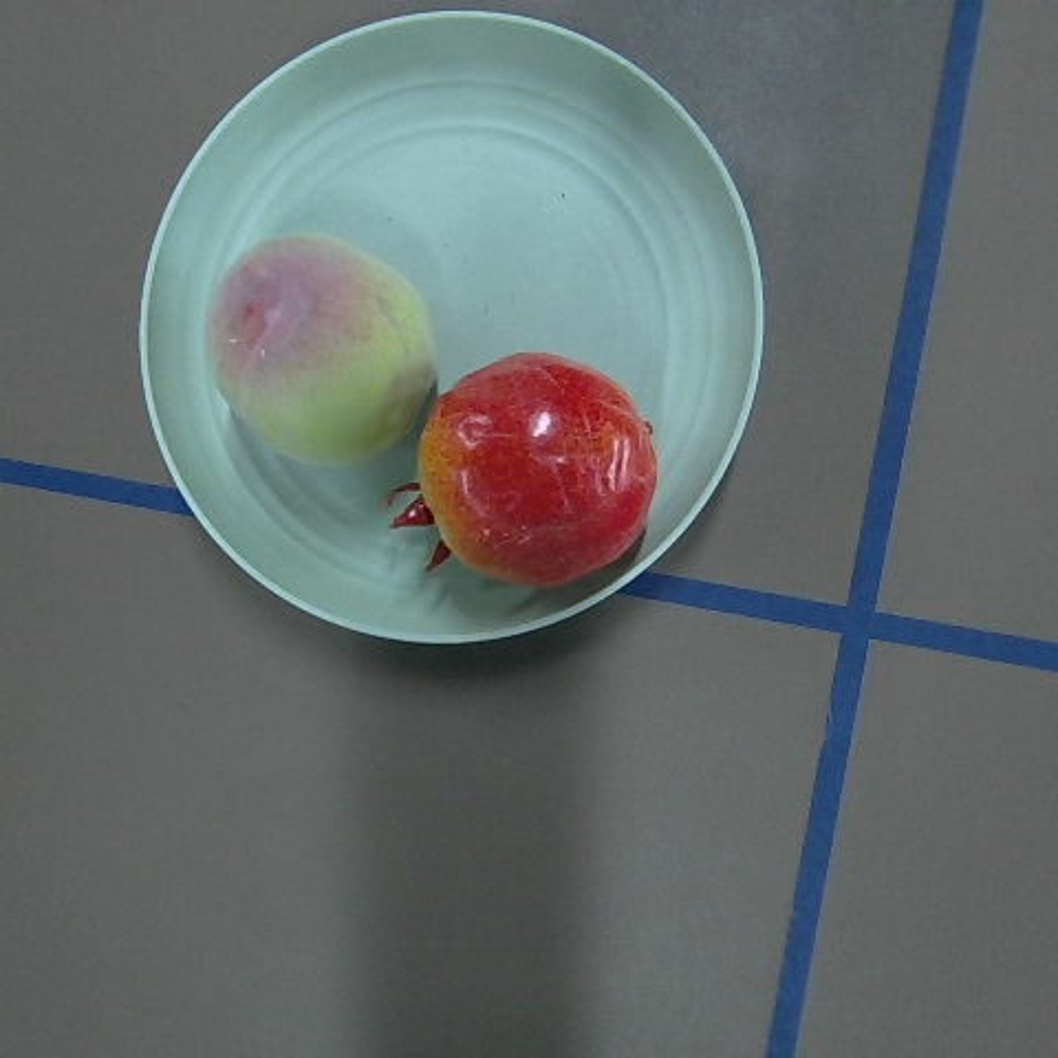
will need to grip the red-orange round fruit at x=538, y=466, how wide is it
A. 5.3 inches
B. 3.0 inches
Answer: B. 3.0 inches
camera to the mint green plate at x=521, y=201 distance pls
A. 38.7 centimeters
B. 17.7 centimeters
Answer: A. 38.7 centimeters
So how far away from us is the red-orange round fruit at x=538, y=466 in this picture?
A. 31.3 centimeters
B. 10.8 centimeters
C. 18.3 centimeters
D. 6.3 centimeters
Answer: A. 31.3 centimeters
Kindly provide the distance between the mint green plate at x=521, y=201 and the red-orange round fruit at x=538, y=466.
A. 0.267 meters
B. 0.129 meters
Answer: B. 0.129 meters
